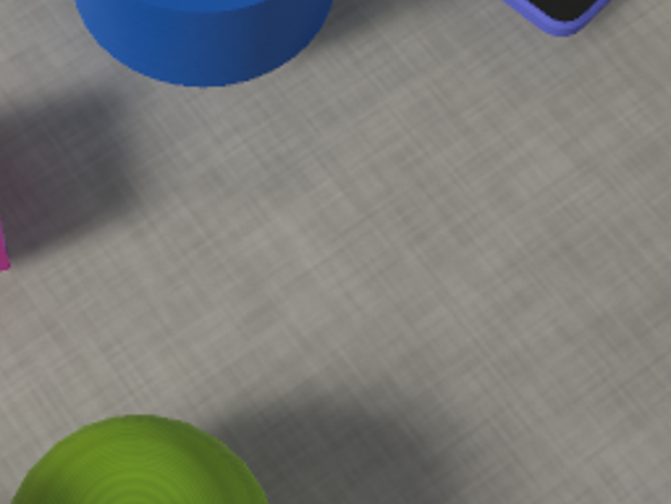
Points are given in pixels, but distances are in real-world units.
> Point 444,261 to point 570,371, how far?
52 millimeters.
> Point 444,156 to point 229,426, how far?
116 millimeters.
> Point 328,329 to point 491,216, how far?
66 millimeters.
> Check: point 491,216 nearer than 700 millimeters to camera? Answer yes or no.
Yes.
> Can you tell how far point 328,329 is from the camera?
453 millimeters.
